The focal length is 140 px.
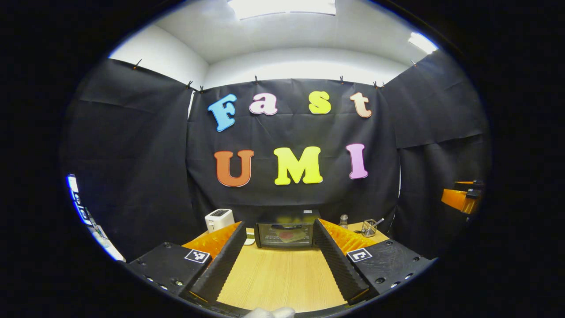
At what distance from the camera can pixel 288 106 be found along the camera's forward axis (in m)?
1.082

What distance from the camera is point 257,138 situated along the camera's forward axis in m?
1.059

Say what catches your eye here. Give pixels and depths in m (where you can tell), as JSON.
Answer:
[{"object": "light wooden table", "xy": [282, 274]}, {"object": "electric oven", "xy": [286, 234], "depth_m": 0.612}, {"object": "wire holder", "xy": [369, 228]}, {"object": "white toaster", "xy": [220, 219], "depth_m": 0.702}, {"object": "small glass bottle", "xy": [343, 220]}]

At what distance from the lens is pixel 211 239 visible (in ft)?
0.304

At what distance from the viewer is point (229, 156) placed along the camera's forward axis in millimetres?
1030

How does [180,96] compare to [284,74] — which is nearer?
[180,96]

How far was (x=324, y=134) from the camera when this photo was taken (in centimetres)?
103.4

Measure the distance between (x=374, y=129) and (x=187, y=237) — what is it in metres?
1.804

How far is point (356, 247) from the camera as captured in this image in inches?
3.03

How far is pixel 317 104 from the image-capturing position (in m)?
1.065

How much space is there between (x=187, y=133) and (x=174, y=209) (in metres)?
0.683

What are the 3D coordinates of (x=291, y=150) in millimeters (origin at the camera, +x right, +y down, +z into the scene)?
(72, -95, 1030)

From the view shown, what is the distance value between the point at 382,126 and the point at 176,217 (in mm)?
1846

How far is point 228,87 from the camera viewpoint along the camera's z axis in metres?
1.108

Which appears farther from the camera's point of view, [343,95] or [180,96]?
[343,95]

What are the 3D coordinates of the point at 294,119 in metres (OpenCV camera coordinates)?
(0.101, -0.381, 1.061)

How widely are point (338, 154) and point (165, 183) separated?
1.277 metres

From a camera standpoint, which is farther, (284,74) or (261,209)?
(284,74)
